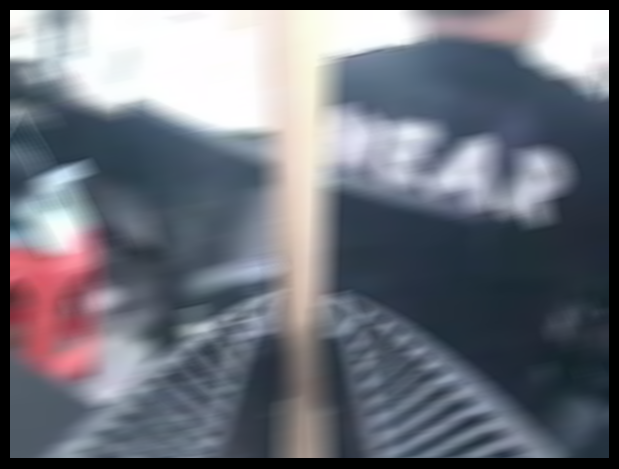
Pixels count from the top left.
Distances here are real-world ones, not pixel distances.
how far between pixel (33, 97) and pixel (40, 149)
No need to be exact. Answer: 0.1 meters.
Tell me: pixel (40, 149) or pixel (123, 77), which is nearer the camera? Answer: Pixel (40, 149).
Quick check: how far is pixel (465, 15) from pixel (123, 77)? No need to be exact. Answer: 1.2 meters.
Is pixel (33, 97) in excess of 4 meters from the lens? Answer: Nope.
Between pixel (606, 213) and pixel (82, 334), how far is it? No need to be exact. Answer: 1.0 meters.
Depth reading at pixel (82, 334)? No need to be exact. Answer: 1.4 meters.
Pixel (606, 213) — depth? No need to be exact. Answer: 0.7 meters.
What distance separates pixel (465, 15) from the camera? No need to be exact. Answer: 0.7 meters.
